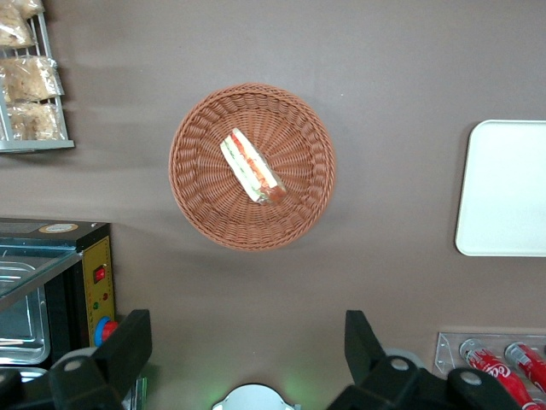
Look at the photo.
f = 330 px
- Quick one: is the round reddish-brown woven basket under 0.7 meters wide? Answer yes or no.
- yes
- Need to know the nearer one: the sandwich or the cream rectangular tray.
- the sandwich
- What's the as-the-crow-flies distance from the sandwich located at (250,166) to the round reddish-brown woven basket located at (192,163)? No need to be exact.
- 0.14 meters
- What distance is the round reddish-brown woven basket from the camera at? No need to be exact.
- 0.61 meters
